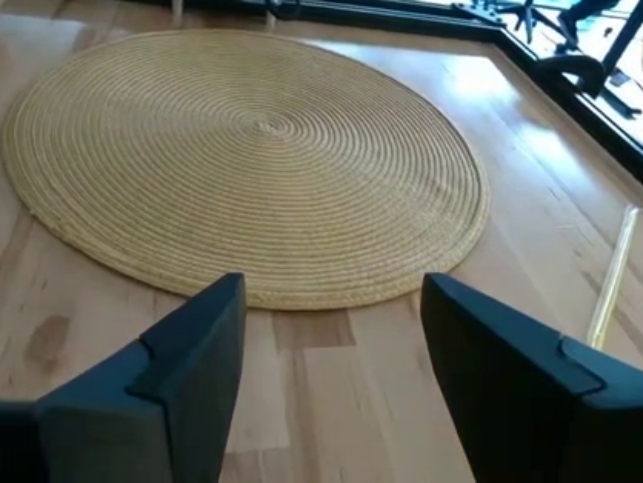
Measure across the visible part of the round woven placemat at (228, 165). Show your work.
True span ≈ 33.3 cm
Endpoints: (5, 128), (486, 208)
Apparent span = √((486 − 5)² + (208 − 128)²) = 488 px
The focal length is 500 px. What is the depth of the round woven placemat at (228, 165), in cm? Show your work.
Depth = focal length × true span ÷ apparent span = 500 × 33.3 ÷ 488 = 34.1 cm
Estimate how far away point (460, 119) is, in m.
0.464
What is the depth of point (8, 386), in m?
0.206
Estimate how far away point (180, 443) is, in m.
0.064
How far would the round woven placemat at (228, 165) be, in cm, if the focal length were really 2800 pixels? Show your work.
Depth = focal length × true span ÷ apparent span = 2800 × 33.3 ÷ 488 = 191.1 cm
